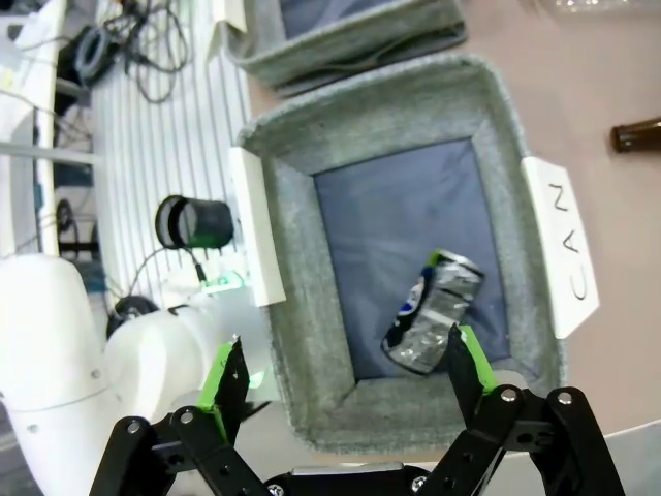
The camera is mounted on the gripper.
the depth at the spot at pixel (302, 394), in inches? Roughly 12.4 in.
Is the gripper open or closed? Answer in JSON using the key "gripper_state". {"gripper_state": "open"}
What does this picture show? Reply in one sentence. A black gripper with green-lined fingers is held over a grey fabric bin with a crumpled can inside, with a white robot arm, cables and other items around it.
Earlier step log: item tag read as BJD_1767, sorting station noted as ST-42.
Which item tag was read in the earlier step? BJD_1767
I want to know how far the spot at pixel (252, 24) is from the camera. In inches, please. Roughly 14.7 in.
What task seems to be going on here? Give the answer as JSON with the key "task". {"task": "sorting cans into a labelled bin"}
